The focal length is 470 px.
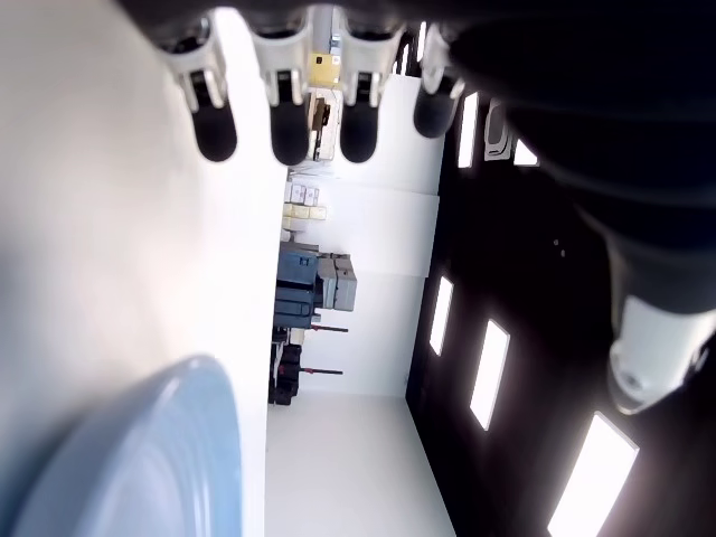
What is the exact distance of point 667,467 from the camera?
1880mm

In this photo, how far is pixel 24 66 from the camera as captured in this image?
0.05 m

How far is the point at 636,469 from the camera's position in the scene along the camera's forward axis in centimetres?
199.5

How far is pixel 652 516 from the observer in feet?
6.02

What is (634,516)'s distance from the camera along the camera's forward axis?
6.279ft

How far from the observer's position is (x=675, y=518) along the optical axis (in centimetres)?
172.5

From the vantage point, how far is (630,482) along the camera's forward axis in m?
1.99

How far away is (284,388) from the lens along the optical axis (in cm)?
466.9

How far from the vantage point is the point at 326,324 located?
4.72 meters
